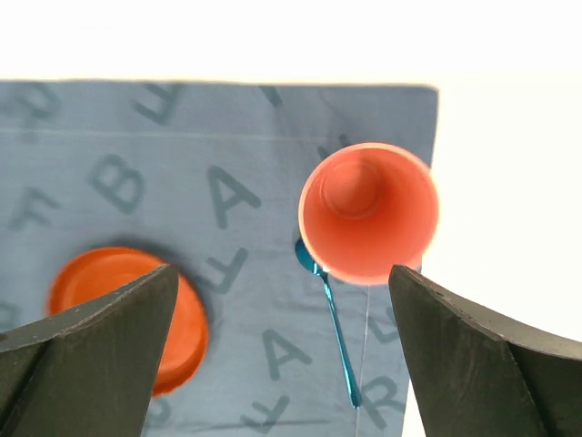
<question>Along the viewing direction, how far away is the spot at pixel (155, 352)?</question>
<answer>0.125 m.</answer>
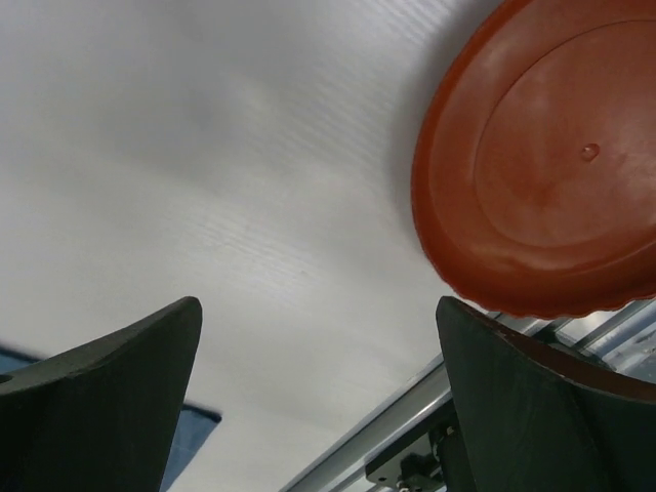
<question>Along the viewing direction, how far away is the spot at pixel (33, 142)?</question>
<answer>0.169 m.</answer>
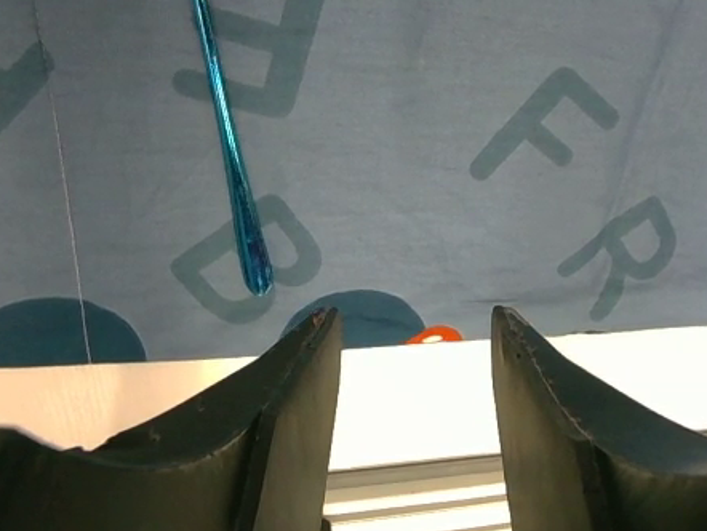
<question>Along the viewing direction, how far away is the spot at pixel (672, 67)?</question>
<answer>0.237 m.</answer>
